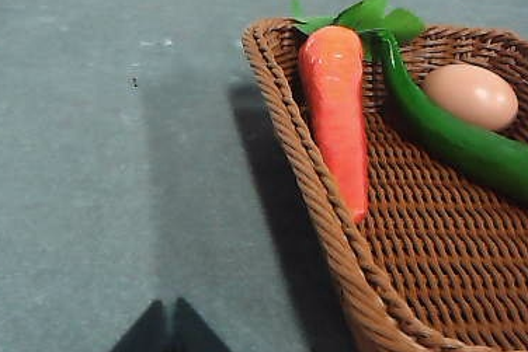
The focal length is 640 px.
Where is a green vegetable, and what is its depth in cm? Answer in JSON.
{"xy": [478, 149], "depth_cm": 36.0}
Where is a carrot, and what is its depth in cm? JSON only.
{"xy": [336, 112], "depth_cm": 35.2}
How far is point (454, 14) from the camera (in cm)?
67.1
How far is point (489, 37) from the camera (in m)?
0.44
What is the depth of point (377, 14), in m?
0.42
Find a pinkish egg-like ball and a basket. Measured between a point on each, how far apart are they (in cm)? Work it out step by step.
Pinkish egg-like ball: at (469, 96), depth ~ 39.5 cm
Basket: at (440, 288), depth ~ 29.7 cm
Gap in the image plane ~ 11.6 cm
Depth gap = 39.5 - 29.7 = 9.8 cm
Distance = sqrt(gap in the image plane**2 + depth gap**2) = sqrt(11.6**2 + 9.8**2) = 15.2 cm
